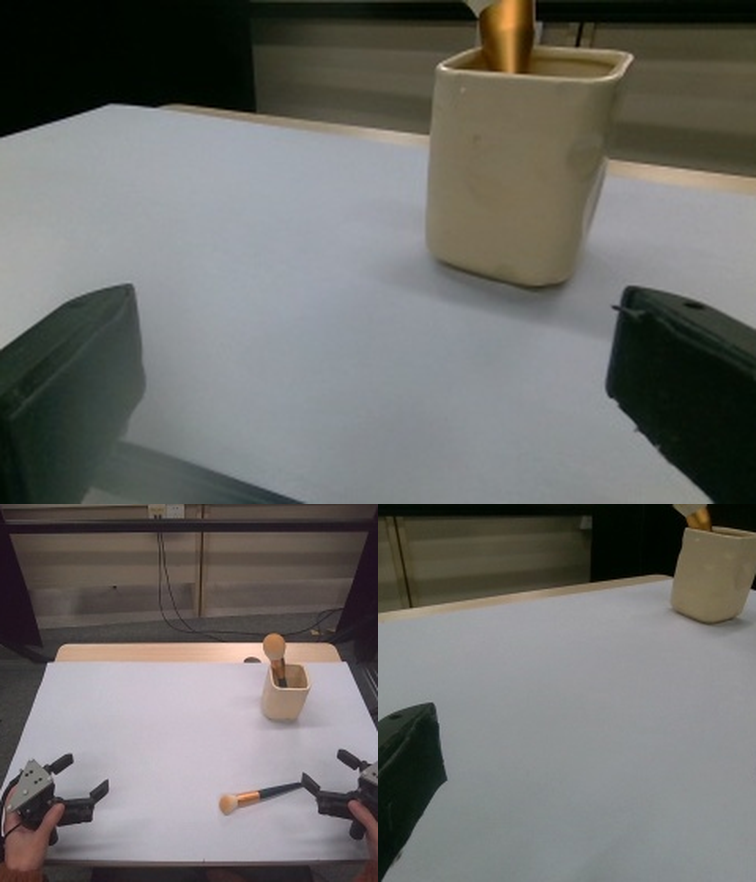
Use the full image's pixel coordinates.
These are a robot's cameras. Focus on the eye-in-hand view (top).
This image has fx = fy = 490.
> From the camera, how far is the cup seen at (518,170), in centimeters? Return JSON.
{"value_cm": 22.7}
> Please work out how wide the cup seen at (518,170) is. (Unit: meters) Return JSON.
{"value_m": 0.081}
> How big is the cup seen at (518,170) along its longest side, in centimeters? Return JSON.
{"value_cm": 13.1}
